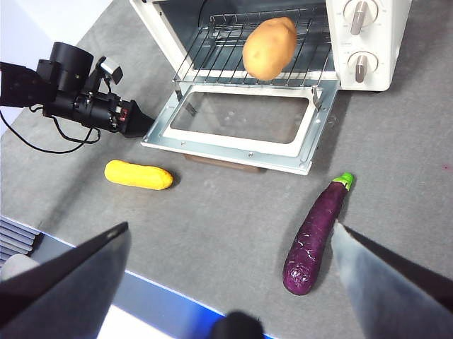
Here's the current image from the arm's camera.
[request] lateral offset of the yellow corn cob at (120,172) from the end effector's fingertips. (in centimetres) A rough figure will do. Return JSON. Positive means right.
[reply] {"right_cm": -19}
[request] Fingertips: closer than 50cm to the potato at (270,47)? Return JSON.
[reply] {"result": true}
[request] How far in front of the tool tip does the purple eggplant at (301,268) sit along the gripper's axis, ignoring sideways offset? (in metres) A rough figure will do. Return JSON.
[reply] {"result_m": 0.17}
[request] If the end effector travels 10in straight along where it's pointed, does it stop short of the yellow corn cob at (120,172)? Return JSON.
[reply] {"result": true}
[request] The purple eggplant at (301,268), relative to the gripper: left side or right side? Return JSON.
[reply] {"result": "right"}
